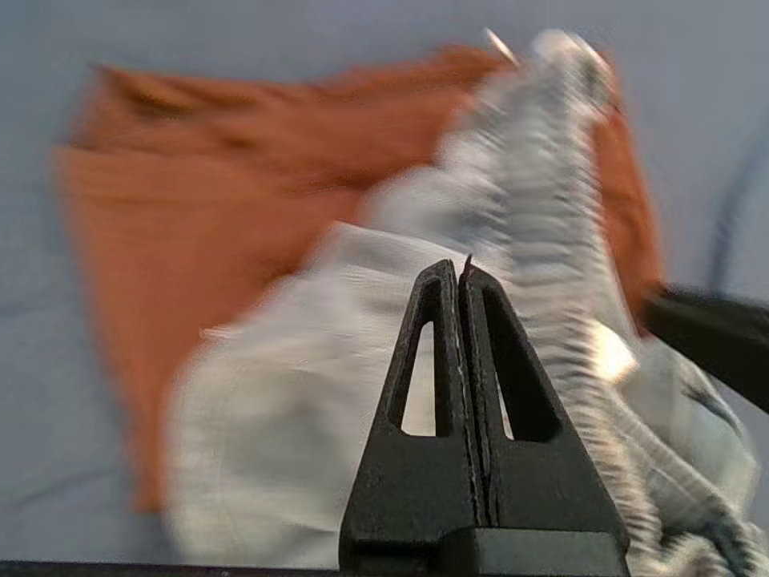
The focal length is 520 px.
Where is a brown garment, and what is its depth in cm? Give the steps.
Location: (215, 167)
Edges: (91, 104), (298, 266)
Span in pixels = sqrt((298 - 91)^2 + (266 - 104)^2) = 263 px
Real span: about 12.4 cm
Distance = focal length * real span / span in pixels = 520 * 12.4 / 263 = 24.5 cm
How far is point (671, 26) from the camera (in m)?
0.406
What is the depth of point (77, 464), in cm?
22.5
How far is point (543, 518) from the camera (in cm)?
7.1
